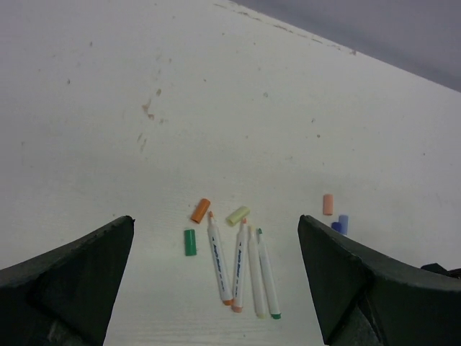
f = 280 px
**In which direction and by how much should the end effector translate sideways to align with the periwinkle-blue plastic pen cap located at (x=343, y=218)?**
From here, 173 mm to the right.

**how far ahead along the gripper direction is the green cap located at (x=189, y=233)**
91 mm or so.

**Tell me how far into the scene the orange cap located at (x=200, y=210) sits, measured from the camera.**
Estimated at 344 mm.

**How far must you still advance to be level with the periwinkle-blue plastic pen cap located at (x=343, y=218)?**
152 mm along the approach axis.

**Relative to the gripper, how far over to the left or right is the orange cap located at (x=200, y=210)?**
Just about 33 mm to the left.

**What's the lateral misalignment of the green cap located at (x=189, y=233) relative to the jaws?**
For the green cap located at (x=189, y=233): 45 mm to the left.

